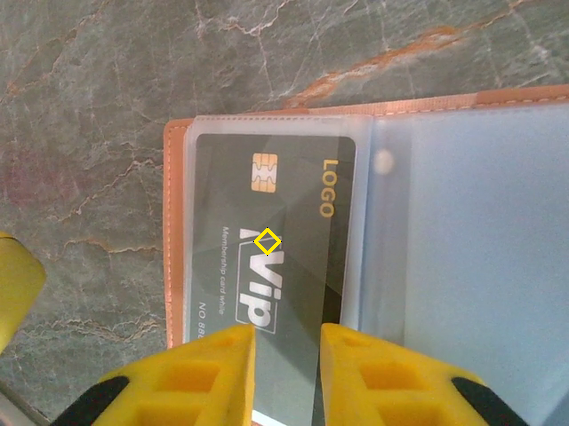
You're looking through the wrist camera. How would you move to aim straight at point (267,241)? left 6 millimetres / up 20 millimetres
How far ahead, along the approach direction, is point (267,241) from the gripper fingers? 19 millimetres
